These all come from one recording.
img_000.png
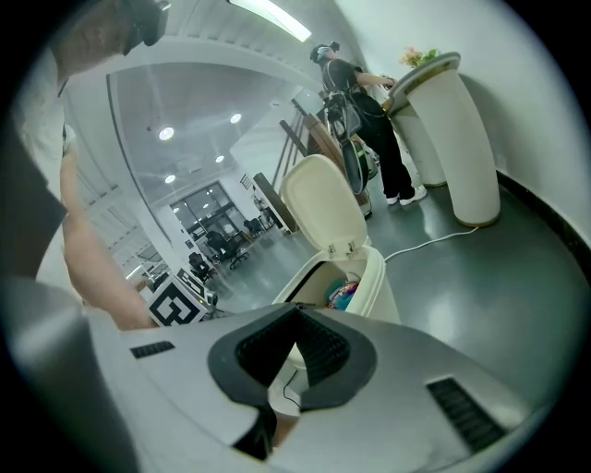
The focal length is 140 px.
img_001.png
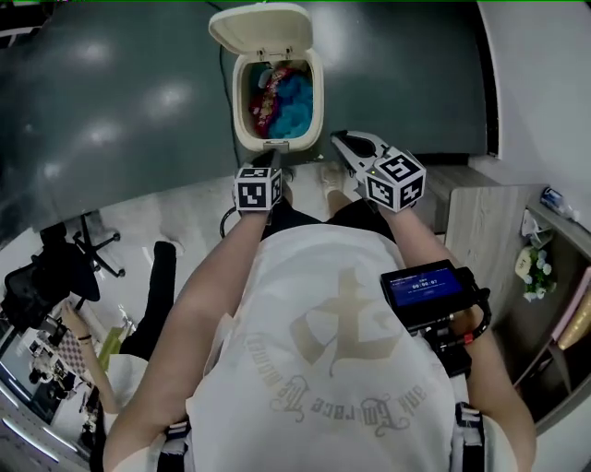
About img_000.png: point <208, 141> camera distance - 184.1 inches
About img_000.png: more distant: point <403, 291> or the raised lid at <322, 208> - point <403, 291>
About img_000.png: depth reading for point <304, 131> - 163.4 inches
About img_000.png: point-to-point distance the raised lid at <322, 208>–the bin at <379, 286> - 8.3 inches
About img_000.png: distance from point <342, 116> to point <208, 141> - 250.9 inches
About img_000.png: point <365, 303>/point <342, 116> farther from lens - point <342, 116>
